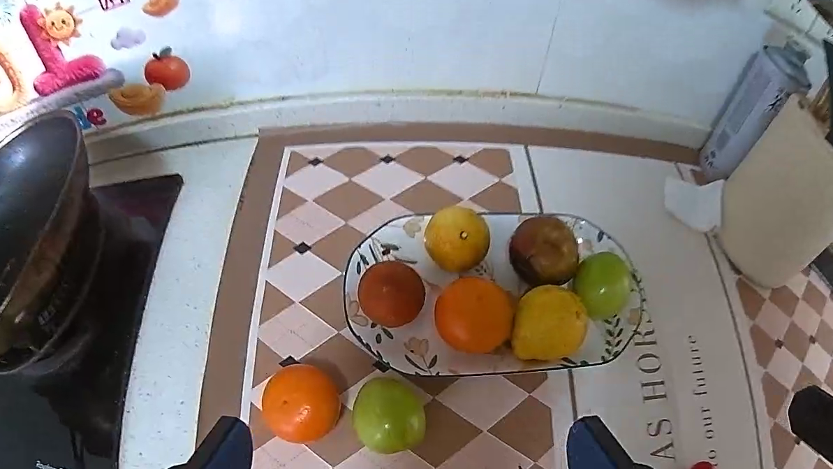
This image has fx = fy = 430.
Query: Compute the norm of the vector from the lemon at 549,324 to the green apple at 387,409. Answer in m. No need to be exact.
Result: Roughly 0.14 m.
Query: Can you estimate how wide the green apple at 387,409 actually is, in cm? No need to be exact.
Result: Roughly 5 cm.
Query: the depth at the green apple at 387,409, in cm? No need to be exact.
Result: Roughly 30 cm.
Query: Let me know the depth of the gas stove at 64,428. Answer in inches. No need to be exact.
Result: Roughly 12 in.
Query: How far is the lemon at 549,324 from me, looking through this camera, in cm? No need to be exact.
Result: Roughly 31 cm.
